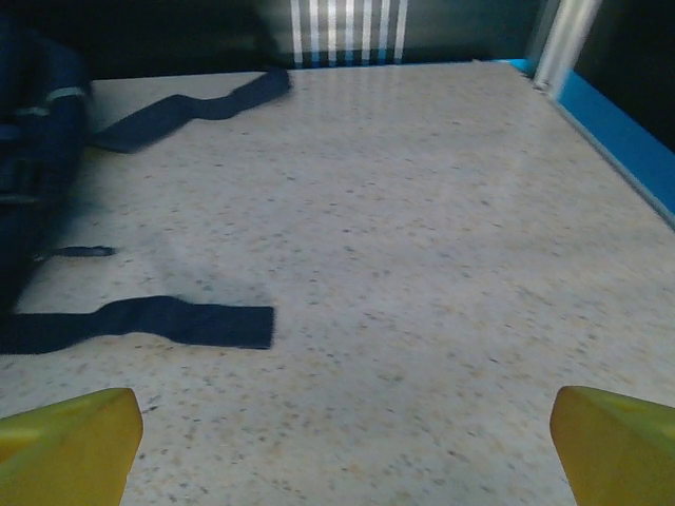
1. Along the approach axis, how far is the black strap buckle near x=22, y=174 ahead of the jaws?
That'd be 14.5 cm.
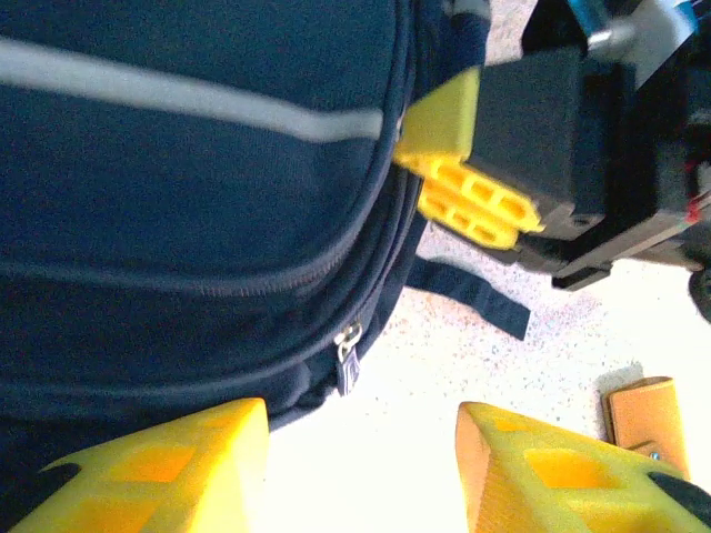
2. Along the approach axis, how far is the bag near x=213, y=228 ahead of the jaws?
That'd be 5.2 cm.
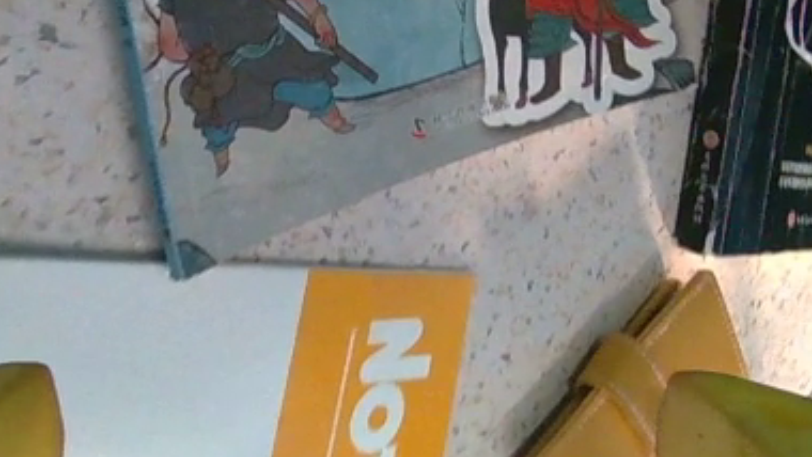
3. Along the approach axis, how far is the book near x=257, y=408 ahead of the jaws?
That'd be 7.5 cm.
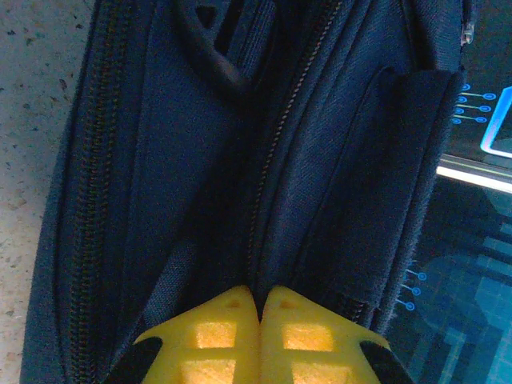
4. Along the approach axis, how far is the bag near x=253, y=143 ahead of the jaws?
That'd be 3.8 cm.
